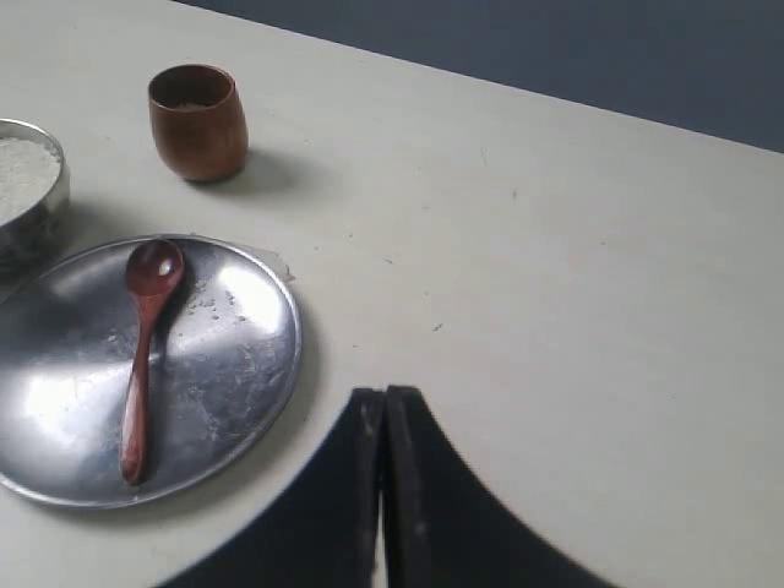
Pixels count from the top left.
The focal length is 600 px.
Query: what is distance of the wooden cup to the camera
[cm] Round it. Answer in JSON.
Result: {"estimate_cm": 45}
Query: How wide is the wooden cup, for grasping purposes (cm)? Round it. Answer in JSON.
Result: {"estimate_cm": 7}
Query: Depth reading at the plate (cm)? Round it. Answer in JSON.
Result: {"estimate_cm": 40}
